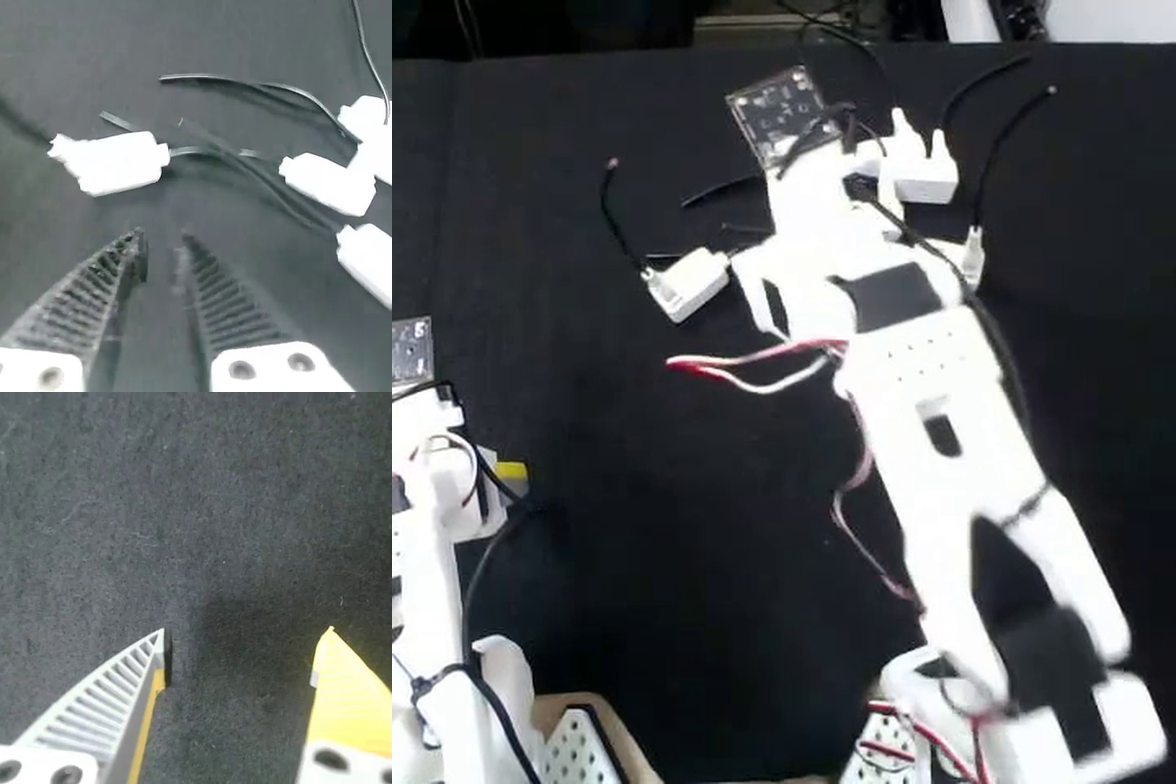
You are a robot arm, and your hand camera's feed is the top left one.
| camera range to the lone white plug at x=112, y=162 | 23.2 centimetres. |
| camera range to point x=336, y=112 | 27.0 centimetres. |
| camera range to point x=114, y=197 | 24.4 centimetres. |
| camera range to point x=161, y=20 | 27.5 centimetres. |
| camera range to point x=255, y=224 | 24.8 centimetres. |
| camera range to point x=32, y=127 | 24.9 centimetres. |
